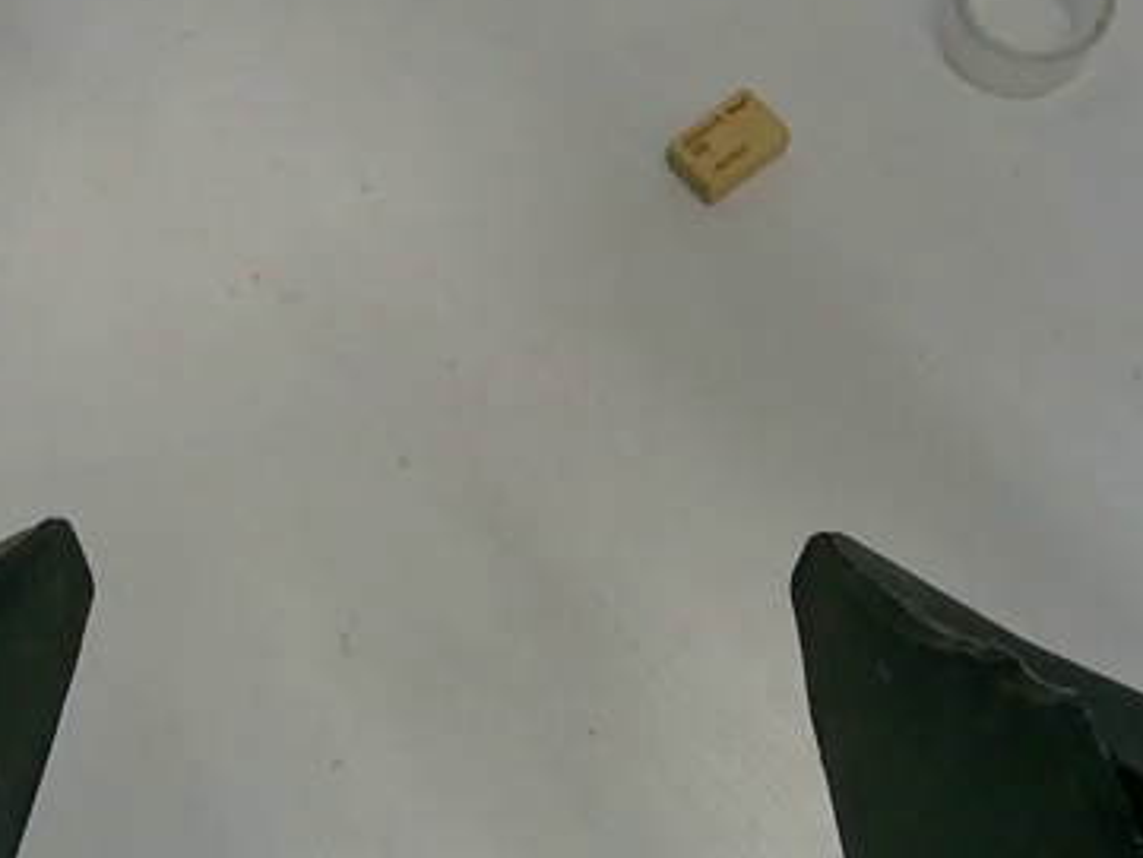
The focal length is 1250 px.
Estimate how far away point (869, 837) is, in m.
0.124
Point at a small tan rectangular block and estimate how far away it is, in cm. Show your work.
Pixel: (736, 137)
Opposite edges: (685, 179), (771, 114)
Span in pixels = √((771 − 685)² + (179 − 114)²) = 108 px
Physical span ≈ 3.5 cm
Depth = focal length × physical span ÷ span in pixels = 1250 × 3.5 ÷ 108 = 40.5 cm
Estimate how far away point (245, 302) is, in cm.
39.7
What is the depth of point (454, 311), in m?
0.389
